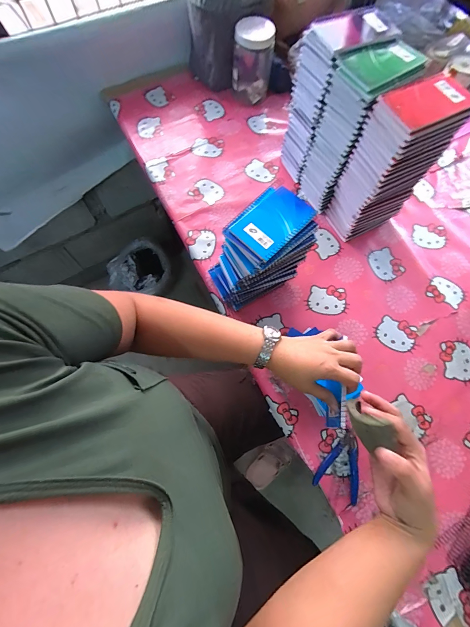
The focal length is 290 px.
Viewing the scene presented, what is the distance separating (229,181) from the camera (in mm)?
737

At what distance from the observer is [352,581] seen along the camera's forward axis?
31.8 centimetres

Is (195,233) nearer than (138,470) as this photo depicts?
No

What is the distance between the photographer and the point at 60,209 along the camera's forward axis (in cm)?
95.1

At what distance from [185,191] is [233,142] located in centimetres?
20.5

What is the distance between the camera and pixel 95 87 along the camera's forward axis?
829 mm

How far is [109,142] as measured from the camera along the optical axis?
0.95 meters

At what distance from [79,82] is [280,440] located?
133.6cm

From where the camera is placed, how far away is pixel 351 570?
32.6 centimetres

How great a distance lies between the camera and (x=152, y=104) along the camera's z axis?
82.2cm

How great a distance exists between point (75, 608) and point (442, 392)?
25.38 inches

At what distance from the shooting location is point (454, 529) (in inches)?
19.41

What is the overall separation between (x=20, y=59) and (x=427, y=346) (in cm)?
111.3

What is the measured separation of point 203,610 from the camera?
222mm

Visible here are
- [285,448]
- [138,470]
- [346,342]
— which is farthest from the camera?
[285,448]

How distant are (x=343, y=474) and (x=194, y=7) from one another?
107.0 centimetres

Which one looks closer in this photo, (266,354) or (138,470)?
(138,470)

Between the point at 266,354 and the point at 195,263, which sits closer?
the point at 266,354

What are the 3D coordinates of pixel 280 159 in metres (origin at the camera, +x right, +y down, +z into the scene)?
(0.122, -0.412, 0.773)

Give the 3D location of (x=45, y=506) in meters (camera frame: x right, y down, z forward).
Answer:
(-0.120, 0.122, 0.183)

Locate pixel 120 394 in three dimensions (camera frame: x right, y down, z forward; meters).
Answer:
(-0.105, 0.073, 0.264)

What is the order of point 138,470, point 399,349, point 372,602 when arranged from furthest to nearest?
point 399,349 → point 372,602 → point 138,470

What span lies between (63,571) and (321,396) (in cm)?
33.1
